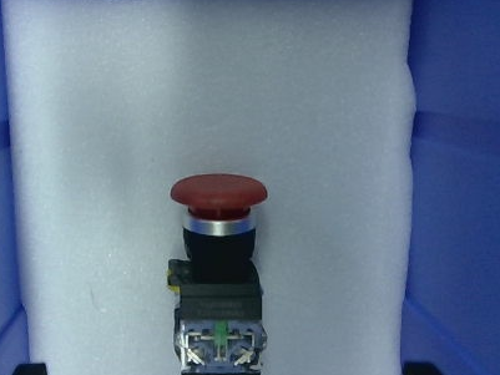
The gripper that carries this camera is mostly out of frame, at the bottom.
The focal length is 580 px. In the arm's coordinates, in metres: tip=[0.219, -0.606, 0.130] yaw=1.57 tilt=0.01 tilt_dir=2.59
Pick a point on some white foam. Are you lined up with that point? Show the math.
White foam: pixel (139, 92)
Going straight down, the gripper lands at: (217, 296)
Gap right in the picture: about -0.030 m
Gap up in the picture: about 0.081 m
Picture right, in the arm's axes = (cos(yaw), sin(yaw)) = (cos(1.57), sin(1.57)) = (0.001, 1.000)
Picture up, in the arm's axes = (-sin(yaw), cos(yaw)) = (-1.000, 0.001)
Move = gap right * picture right + gap up * picture up = -0.030 * (0.001, 1.000) + 0.081 * (-1.000, 0.001) = (-0.081, -0.030) m
Goal = tip + move = (0.219, -0.606) + (-0.081, -0.030) = (0.138, -0.636) m
Distance to move = sqrt((-0.081)^2 + (-0.030)^2) = 0.086 m
Lined up (within 0.02 m)? 0.086 >= 0.02, so no
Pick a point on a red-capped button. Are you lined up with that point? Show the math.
Red-capped button: pixel (222, 196)
Going straight down, the gripper lands at: (217, 296)
Gap right in the picture: about 0.003 m
Gap up in the picture: about 0.041 m
Picture right, in the arm's axes = (cos(yaw), sin(yaw)) = (cos(1.57), sin(1.57)) = (0.001, 1.000)
Picture up, in the arm's axes = (-sin(yaw), cos(yaw)) = (-1.000, 0.001)
Move = gap right * picture right + gap up * picture up = 0.003 * (0.001, 1.000) + 0.041 * (-1.000, 0.001) = (-0.041, 0.003) m
Goal = tip + move = (0.219, -0.606) + (-0.041, 0.003) = (0.178, -0.603) m
Distance to move = sqrt((-0.041)^2 + 0.003^2) = 0.041 m
Lined up (within 0.02 m)? 0.041 >= 0.02, so no
